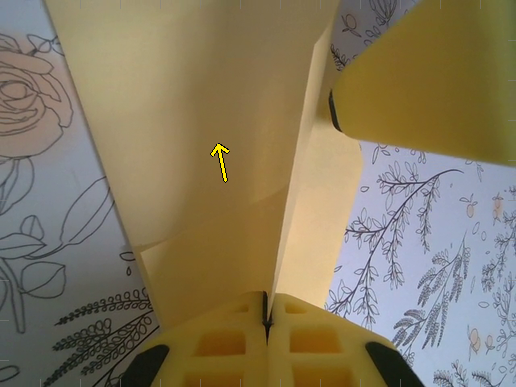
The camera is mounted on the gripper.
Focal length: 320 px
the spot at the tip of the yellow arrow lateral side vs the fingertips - left
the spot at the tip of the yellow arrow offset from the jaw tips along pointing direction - 1 inch
